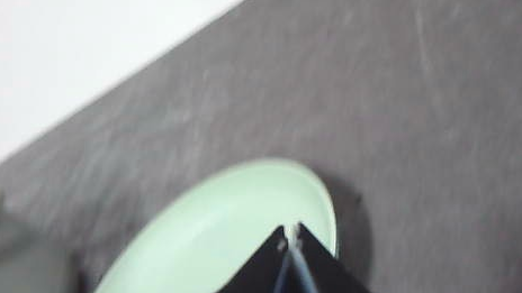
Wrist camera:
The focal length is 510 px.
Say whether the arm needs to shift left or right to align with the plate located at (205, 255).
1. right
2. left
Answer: 2
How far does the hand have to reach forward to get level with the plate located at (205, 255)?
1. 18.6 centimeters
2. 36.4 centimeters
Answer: 1
